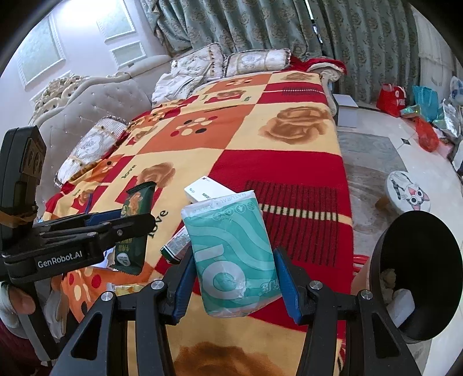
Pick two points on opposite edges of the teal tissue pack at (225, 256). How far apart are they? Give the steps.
True size ≈ 4.7 cm
Endpoints: (195, 264), (270, 245)
Apparent size = √((270 - 195)² + (264 - 245)²) = 77 px
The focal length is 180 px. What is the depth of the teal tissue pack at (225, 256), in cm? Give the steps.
Distance = focal length × true size / apparent size = 180 × 4.7 / 77 = 11.0 cm
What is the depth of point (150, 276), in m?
0.213
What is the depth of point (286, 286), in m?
0.086
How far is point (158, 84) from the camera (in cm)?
146.4
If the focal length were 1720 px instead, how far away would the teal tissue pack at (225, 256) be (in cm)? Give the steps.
Distance = focal length × true size / apparent size = 1720 × 4.7 / 77 = 105.0 cm
